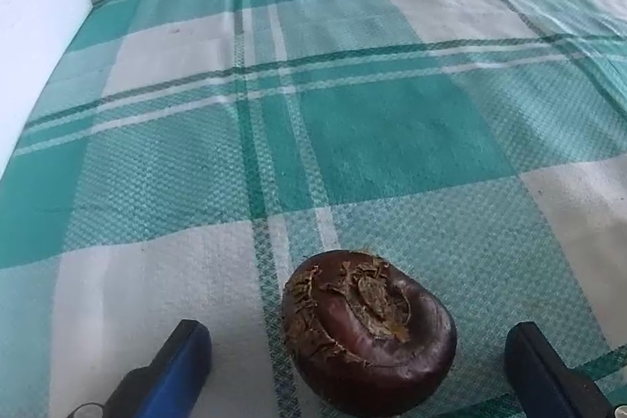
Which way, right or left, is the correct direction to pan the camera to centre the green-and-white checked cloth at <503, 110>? right
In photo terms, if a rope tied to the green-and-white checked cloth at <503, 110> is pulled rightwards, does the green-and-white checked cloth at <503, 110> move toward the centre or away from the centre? away from the centre
